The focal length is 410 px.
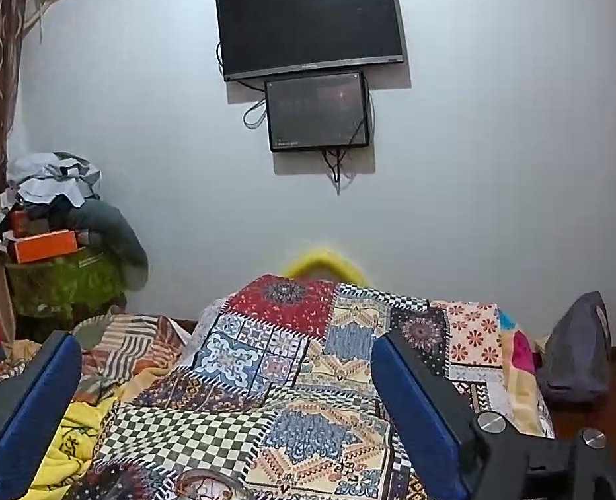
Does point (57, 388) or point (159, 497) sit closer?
point (57, 388)

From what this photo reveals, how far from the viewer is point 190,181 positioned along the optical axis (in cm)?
178.6

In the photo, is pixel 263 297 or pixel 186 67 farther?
pixel 186 67

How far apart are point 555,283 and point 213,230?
1567 mm

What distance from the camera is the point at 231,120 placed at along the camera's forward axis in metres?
1.68

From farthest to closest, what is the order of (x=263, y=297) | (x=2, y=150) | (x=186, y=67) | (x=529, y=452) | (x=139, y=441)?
(x=2, y=150) → (x=186, y=67) → (x=263, y=297) → (x=139, y=441) → (x=529, y=452)

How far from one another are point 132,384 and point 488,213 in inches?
55.28

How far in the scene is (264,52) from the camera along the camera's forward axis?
59.05 inches

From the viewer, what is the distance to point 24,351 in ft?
3.25

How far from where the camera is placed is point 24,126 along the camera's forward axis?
1917mm

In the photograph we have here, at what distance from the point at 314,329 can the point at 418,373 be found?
0.84 metres

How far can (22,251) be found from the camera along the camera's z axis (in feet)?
4.68

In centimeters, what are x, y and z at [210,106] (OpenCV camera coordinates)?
(-41.2, -63.3, 167.5)

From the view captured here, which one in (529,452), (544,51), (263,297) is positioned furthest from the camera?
(544,51)

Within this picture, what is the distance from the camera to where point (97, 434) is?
1.984 feet

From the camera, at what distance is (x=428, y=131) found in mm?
1513

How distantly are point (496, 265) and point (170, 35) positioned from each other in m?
1.76

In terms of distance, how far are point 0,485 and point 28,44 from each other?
104.82 inches

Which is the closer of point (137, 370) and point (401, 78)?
point (137, 370)

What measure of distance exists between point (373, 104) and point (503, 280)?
898 millimetres

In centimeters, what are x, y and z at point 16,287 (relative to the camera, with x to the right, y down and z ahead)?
(-138.3, 20.1, 159.2)

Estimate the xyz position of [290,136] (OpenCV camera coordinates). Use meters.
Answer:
(-0.061, -0.444, 1.563)

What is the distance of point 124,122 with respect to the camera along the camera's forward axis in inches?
70.03
